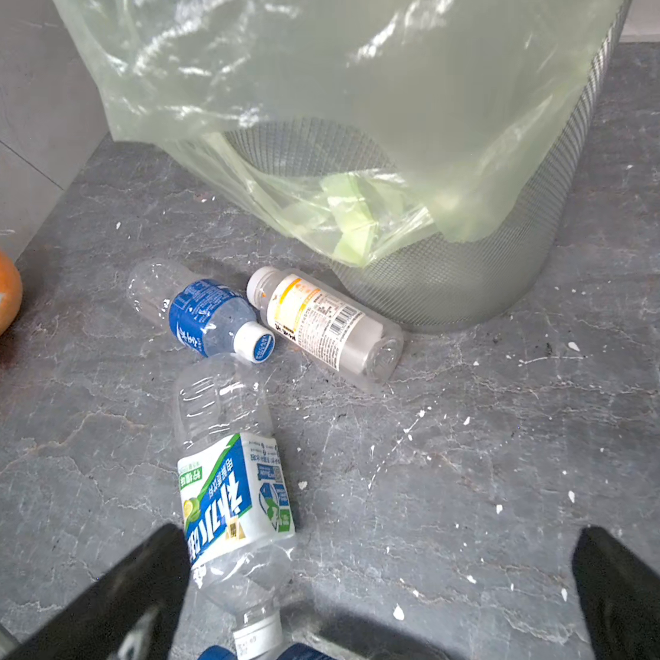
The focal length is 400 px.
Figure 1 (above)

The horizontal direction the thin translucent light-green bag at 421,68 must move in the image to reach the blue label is left.
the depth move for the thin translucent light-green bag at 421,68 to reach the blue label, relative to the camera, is farther
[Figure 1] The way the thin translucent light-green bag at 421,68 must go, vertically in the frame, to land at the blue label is down.
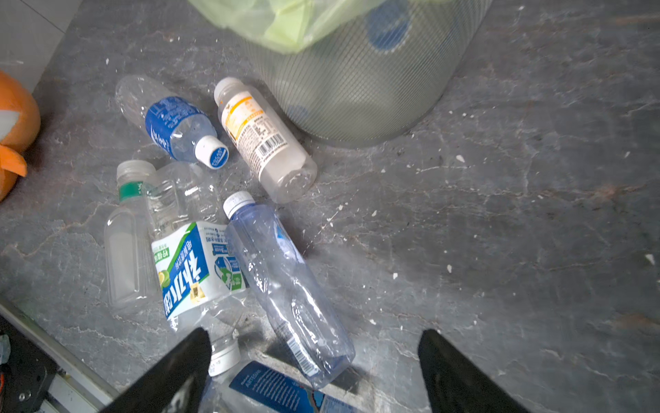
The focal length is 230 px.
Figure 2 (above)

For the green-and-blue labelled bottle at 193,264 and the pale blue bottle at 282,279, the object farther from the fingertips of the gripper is the green-and-blue labelled bottle.
